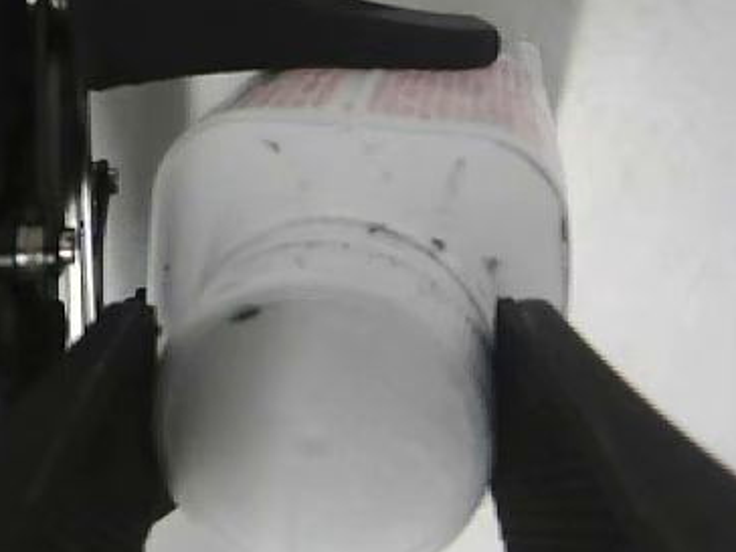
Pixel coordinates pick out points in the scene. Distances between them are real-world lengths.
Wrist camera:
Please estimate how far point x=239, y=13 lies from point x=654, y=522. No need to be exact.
0.10 m
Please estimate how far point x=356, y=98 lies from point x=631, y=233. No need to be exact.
0.11 m
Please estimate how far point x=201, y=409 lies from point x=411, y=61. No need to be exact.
0.07 m
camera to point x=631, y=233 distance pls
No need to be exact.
0.23 m
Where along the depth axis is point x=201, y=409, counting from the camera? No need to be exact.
0.11 m
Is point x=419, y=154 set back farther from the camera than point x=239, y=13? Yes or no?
no
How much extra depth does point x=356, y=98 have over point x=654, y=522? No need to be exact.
0.06 m
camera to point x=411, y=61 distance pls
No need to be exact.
0.16 m
